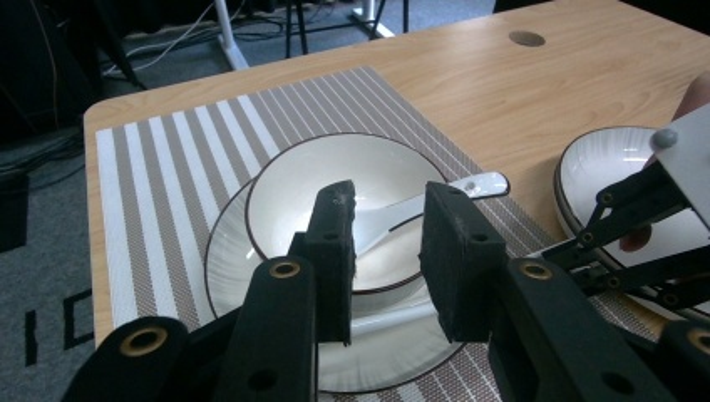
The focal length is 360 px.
From where this photo was taken, how far away is the bare table seen at [519, 92]?
Options: 27.8 inches | 9.4 inches | 16.2 inches
16.2 inches
From where this photo was taken, how far away is the small bowl seen at [300, 191]?
Options: 3.1 inches | 9.2 inches | 5.3 inches
9.2 inches
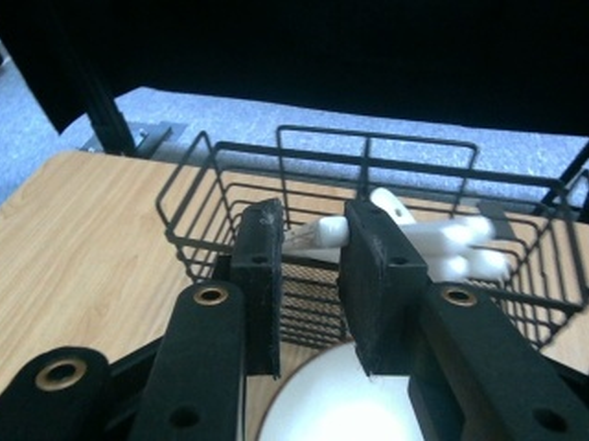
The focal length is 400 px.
From where this photo was taken, how far away is point [427, 67]?
Options: 41.3 inches | 58.4 inches
41.3 inches
From where this photo was taken, how far away is point [205, 394]?
Options: 0.2 inches | 0.9 inches | 2.0 inches | 0.5 inches
2.0 inches
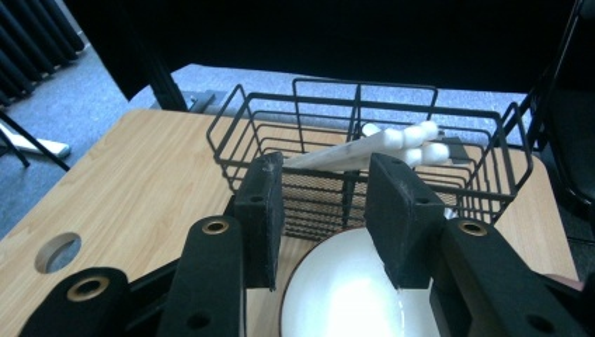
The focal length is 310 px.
From where this photo was taken, how far away is the white bowl seen at [343, 295]?
Options: 13.3 inches | 8.0 inches
8.0 inches
From where this photo was taken, how far away is point [397, 267]?
Options: 2.0 inches | 5.0 inches | 3.1 inches
3.1 inches
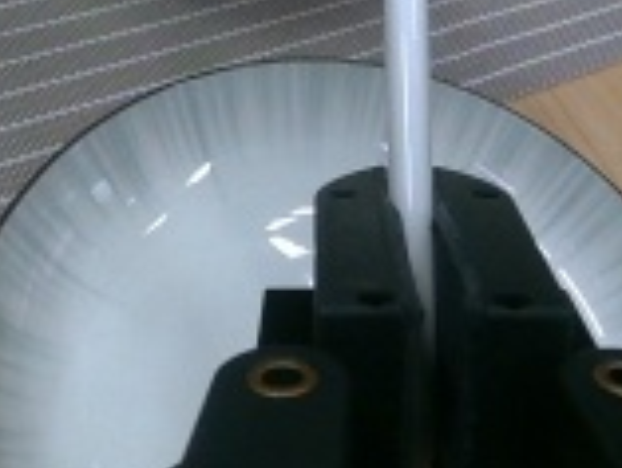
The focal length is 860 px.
From where this photo was taken, how far away is point [200, 128]?
Options: 9.2 inches | 4.6 inches | 2.3 inches | 18.5 inches
9.2 inches
From where this photo was taken, how far away is point [61, 430]?
Options: 7.9 inches | 4.1 inches
7.9 inches
